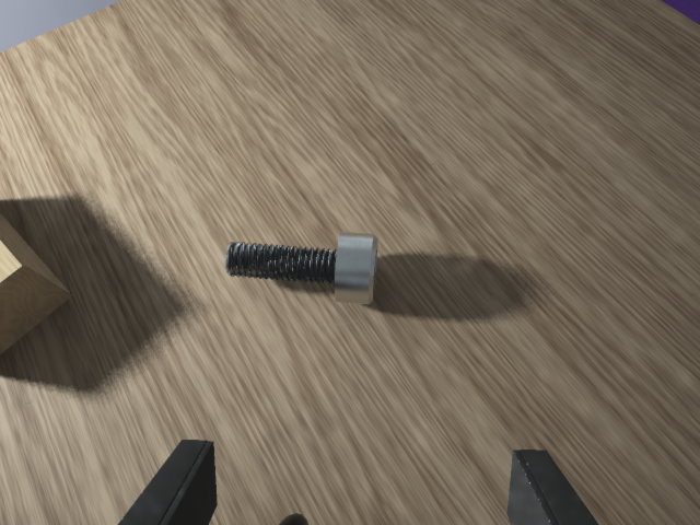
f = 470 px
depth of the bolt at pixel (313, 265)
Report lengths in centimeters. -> Close to 25 centimeters.
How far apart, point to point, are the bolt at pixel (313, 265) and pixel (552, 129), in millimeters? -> roughly 190 millimeters
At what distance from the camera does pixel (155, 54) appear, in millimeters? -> It's roughly 364 millimeters from the lens.
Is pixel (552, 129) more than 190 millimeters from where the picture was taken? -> yes
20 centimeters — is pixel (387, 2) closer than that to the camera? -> no
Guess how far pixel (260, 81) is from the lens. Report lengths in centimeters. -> Looks like 35 centimeters.
